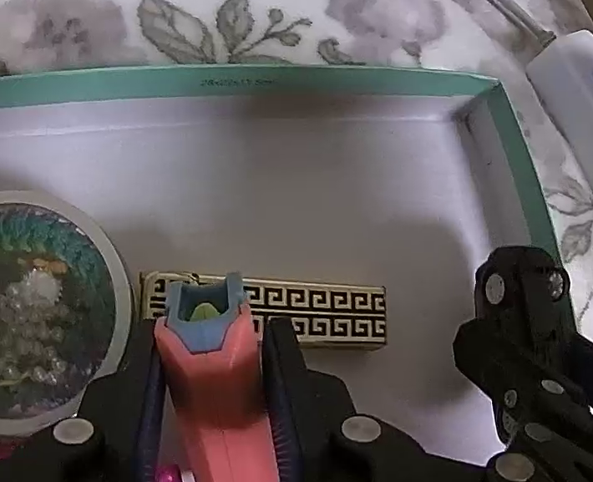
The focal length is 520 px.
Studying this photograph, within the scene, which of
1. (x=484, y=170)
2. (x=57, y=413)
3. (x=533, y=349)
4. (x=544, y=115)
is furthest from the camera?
(x=544, y=115)

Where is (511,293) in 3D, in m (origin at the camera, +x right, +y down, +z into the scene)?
(0.072, 0.018, 0.160)

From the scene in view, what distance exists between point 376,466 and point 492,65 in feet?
0.774

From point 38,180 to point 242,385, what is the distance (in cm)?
10.9

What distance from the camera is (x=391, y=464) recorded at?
0.249 feet

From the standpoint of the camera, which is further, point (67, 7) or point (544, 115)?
point (544, 115)

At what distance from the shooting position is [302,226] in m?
0.187

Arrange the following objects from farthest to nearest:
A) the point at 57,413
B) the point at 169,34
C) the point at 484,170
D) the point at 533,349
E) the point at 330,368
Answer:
the point at 484,170 → the point at 169,34 → the point at 330,368 → the point at 533,349 → the point at 57,413

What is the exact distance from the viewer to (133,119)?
175 millimetres

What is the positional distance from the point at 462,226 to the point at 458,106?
54 millimetres

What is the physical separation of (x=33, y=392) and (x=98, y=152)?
90mm

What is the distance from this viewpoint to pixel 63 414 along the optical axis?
0.386ft

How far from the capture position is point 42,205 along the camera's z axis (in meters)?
0.129

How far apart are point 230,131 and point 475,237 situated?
11.1 centimetres

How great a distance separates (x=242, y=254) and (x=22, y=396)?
0.289ft

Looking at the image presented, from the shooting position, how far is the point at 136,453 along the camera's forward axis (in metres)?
0.077

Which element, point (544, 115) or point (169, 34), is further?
point (544, 115)

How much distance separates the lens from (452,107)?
21.9cm

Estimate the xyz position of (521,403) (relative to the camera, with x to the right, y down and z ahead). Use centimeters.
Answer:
(6.5, 4.6, 13.0)

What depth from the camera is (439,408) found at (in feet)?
0.600

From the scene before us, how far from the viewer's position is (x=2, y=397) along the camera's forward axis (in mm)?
115

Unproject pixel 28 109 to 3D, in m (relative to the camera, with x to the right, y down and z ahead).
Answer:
(-0.091, -0.045, 0.156)

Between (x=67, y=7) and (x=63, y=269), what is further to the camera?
(x=67, y=7)
